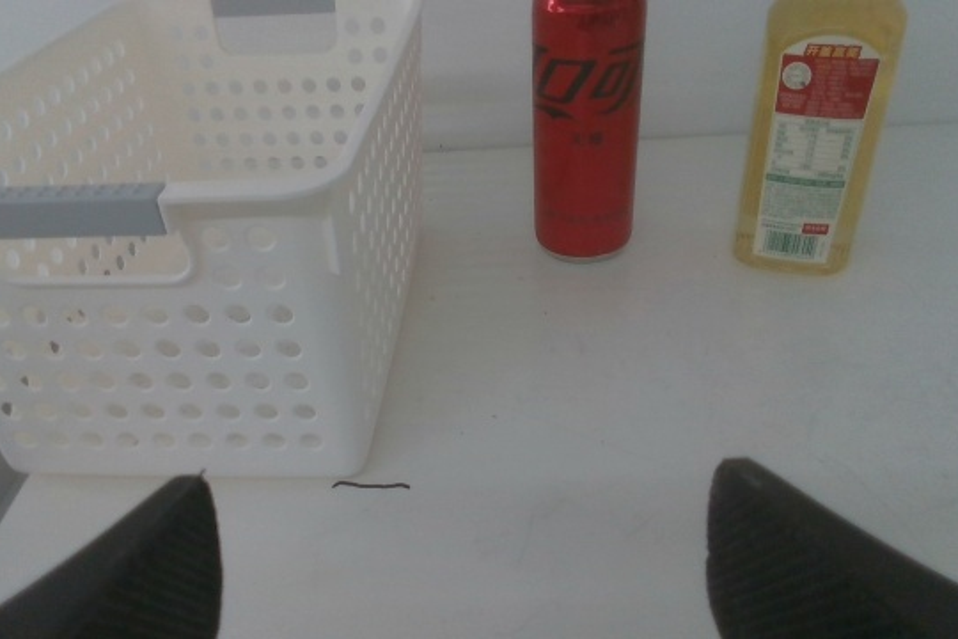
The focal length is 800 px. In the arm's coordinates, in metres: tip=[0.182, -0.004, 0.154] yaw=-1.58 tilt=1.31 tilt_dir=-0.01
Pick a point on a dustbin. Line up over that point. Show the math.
Dustbin: at (174, 338)
Spot straight below the gripper: below the picture
Error right in the picture ≈ -0.099 m
Error up in the picture ≈ 0.155 m
Picture right, in the arm's axes = (cos(yaw), sin(yaw)) = (cos(-1.58), sin(-1.58)) = (-0.009, -1.000)
Picture up, in the arm's axes = (-sin(yaw), cos(yaw)) = (1.000, -0.009)
Move = error right · picture right + error up · picture up = -0.099 · (-0.009, -1.000) + 0.155 · (1.000, -0.009) = (0.156, 0.098) m
Goal = tip + move = (0.182, -0.004) + (0.156, 0.098) = (0.338, 0.094) m
Distance to move = √(0.156² + 0.098²) = 0.184 m
Already lined up (within 0.02 m)? 0.184 ≥ 0.02, so no
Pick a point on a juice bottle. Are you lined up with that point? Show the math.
Juice bottle: at (809, 151)
Spot straight below the gripper: below the picture
Error right in the picture ≈ 0.174 m
Error up in the picture ≈ 0.278 m
Picture right, in the arm's axes = (cos(yaw), sin(yaw)) = (cos(-1.58), sin(-1.58)) = (-0.009, -1.000)
Picture up, in the arm's axes = (-sin(yaw), cos(yaw)) = (1.000, -0.009)
Move = error right · picture right + error up · picture up = 0.174 · (-0.009, -1.000) + 0.278 · (1.000, -0.009) = (0.276, -0.177) m
Goal = tip + move = (0.182, -0.004) + (0.276, -0.177) = (0.458, -0.181) m
Distance to move = √(0.276² + (-0.177)²) = 0.328 m
Lined up (within 0.02 m)? 0.328 ≥ 0.02, so no
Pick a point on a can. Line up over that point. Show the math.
Can: at (588, 132)
Spot straight below the gripper: below the picture
Error right in the picture ≈ 0.074 m
Error up in the picture ≈ 0.308 m
Picture right, in the arm's axes = (cos(yaw), sin(yaw)) = (cos(-1.58), sin(-1.58)) = (-0.009, -1.000)
Picture up, in the arm's axes = (-sin(yaw), cos(yaw)) = (1.000, -0.009)
Move = error right · picture right + error up · picture up = 0.074 · (-0.009, -1.000) + 0.308 · (1.000, -0.009) = (0.307, -0.077) m
Goal = tip + move = (0.182, -0.004) + (0.307, -0.077) = (0.489, -0.081) m
Distance to move = √(0.307² + (-0.077)²) = 0.317 m
Already lined up (within 0.02 m)? 0.317 ≥ 0.02, so no
